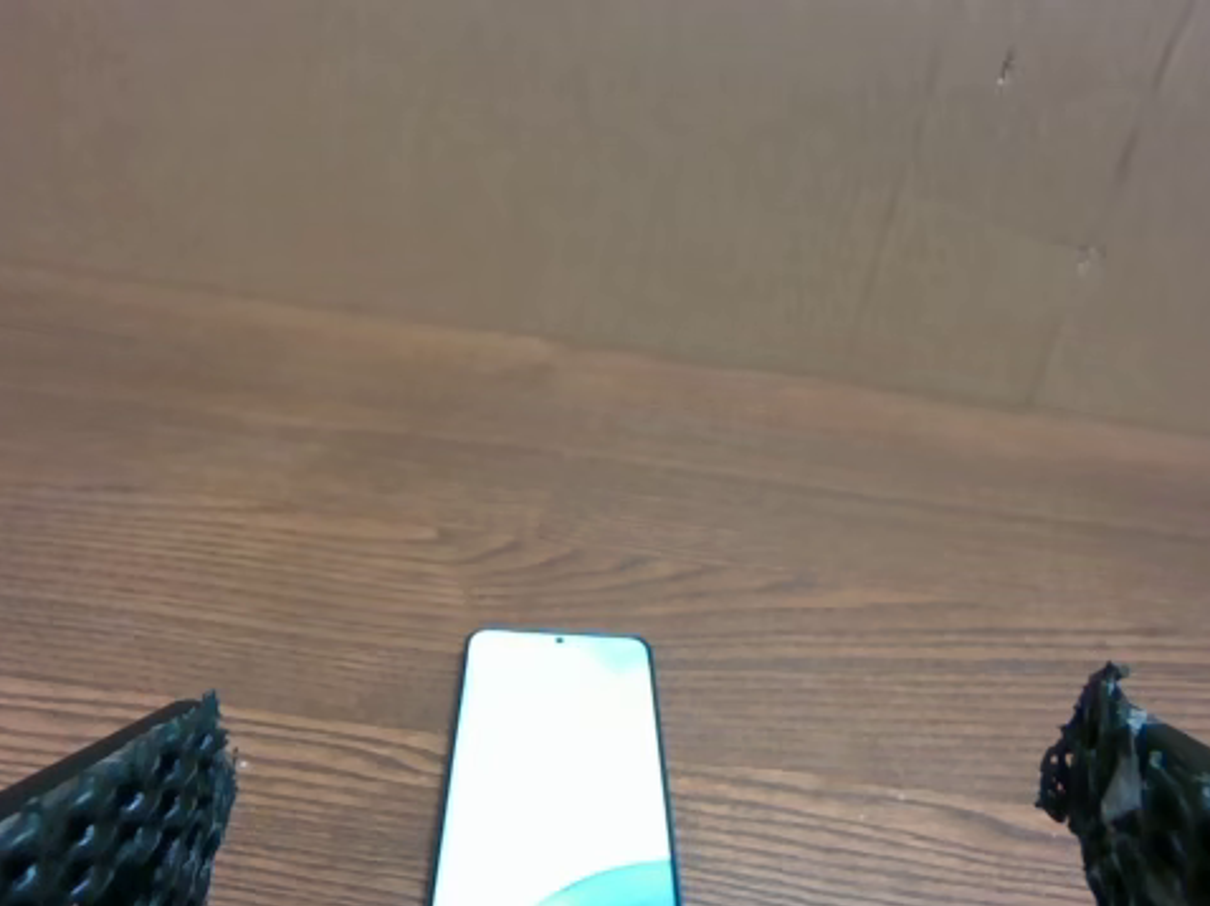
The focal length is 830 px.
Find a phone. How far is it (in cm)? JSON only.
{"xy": [555, 818], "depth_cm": 26.2}
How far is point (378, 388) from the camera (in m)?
0.51
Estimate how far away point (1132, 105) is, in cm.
52.2
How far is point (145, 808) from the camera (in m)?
0.08
